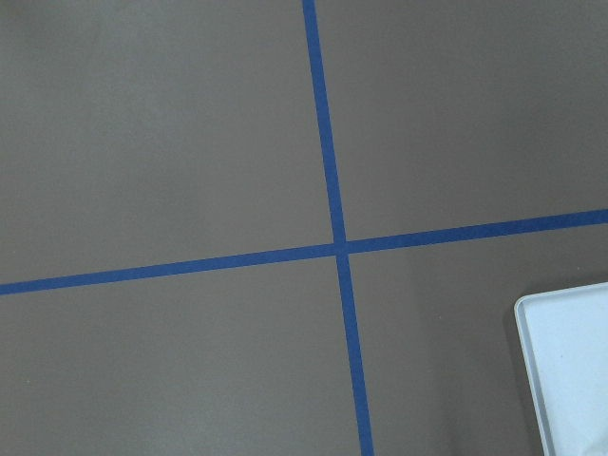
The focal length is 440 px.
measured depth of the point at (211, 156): 38 centimetres
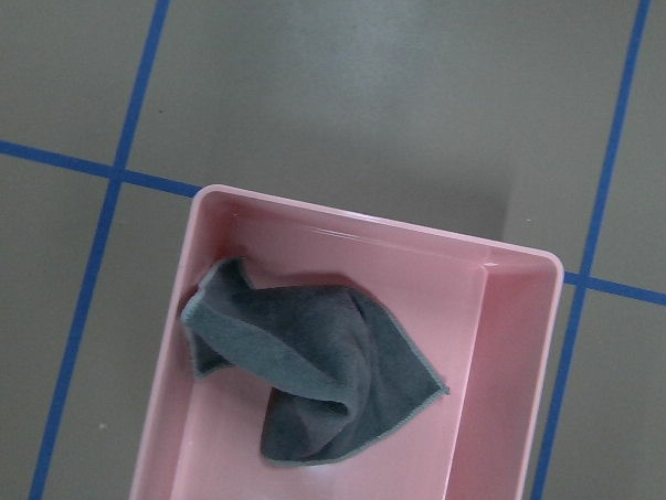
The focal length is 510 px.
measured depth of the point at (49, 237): 41 centimetres
